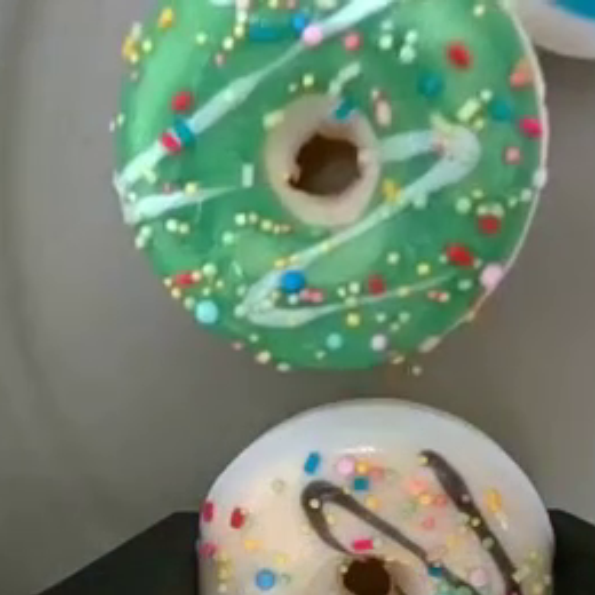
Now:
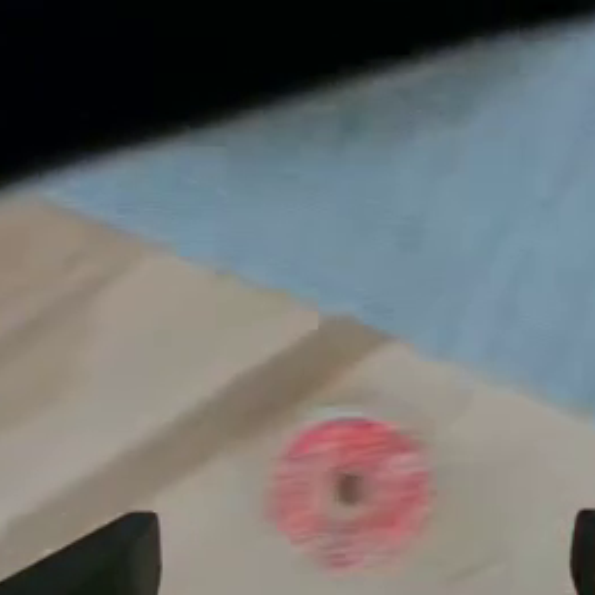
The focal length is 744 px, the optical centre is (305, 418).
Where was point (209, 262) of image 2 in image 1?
out of view
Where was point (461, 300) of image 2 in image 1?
out of view
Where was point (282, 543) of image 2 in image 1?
out of view
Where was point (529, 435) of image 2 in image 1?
out of view
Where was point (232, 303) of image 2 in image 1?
out of view
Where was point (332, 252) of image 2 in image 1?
out of view
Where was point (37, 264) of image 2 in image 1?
out of view
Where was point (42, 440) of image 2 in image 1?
out of view
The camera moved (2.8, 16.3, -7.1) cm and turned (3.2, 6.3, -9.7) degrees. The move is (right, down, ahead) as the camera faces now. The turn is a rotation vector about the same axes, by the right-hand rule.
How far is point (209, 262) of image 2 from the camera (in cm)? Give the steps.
In image 1: out of view, so can't triangulate
Depth by eye ≈ 21.4 cm
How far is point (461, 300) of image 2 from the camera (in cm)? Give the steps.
In image 1: out of view, so can't triangulate
Depth by eye ≈ 21.9 cm
